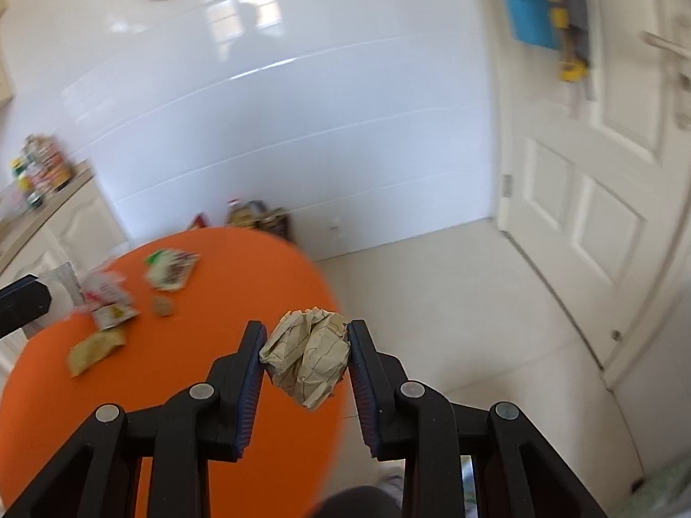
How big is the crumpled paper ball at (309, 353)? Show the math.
Real size ≈ 3.0 cm
Edge pixels: (273, 329), (343, 375)
Size in the image = √((343 − 273)² + (375 − 329)²) = 84 px
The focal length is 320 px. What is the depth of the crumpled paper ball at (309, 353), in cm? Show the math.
Depth = focal length × real size ÷ size in the image = 320 × 3.0 ÷ 84 = 11.4 cm
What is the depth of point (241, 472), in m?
0.211
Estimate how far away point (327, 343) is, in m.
0.109
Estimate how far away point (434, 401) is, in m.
0.070
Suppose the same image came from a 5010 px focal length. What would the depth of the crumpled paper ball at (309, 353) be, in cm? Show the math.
Depth = focal length × real size ÷ size in the image = 5010 × 3.0 ÷ 84 = 178.9 cm
